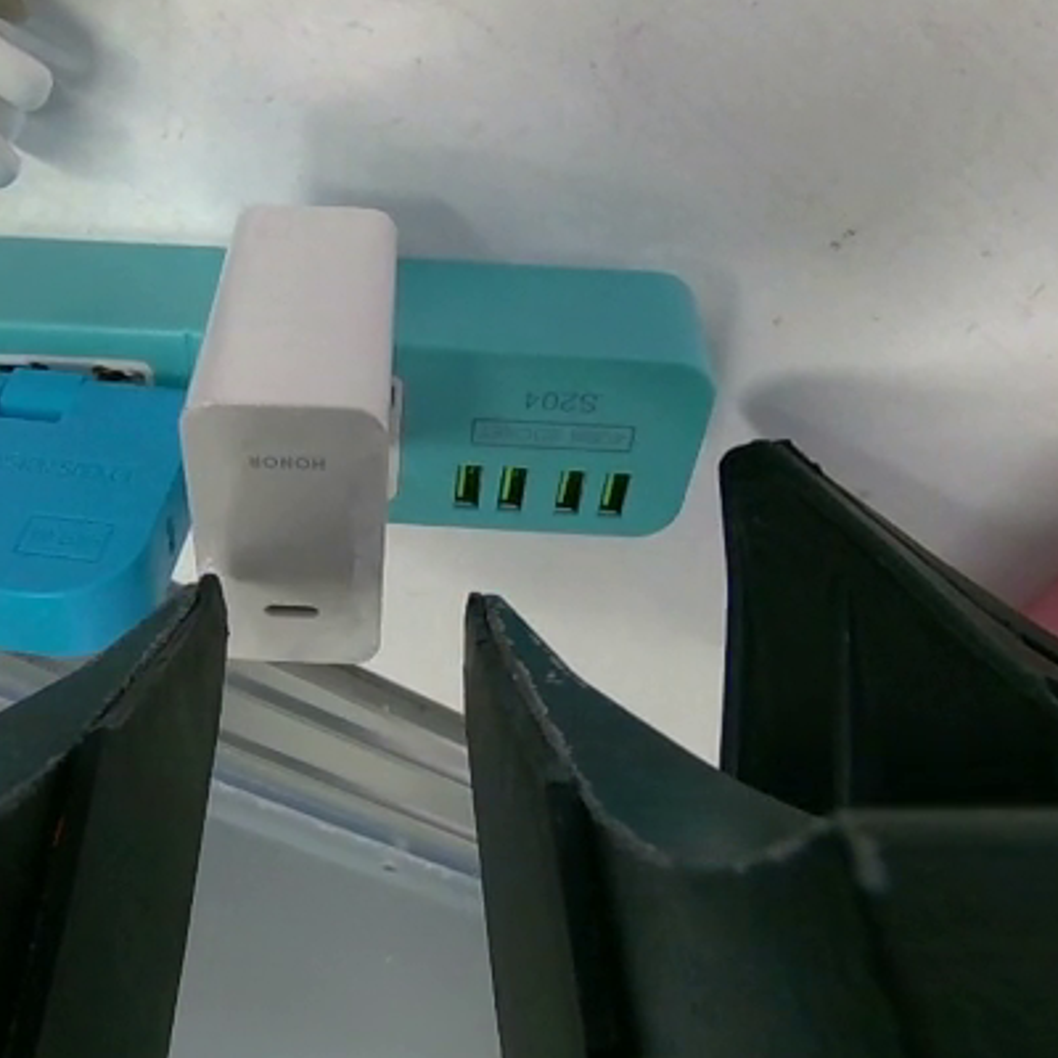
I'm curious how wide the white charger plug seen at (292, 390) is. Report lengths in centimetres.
Approximately 2.8 cm.
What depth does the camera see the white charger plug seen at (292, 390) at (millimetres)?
Approximately 140 mm.
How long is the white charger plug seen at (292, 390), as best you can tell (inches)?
Approximately 2.9 in.
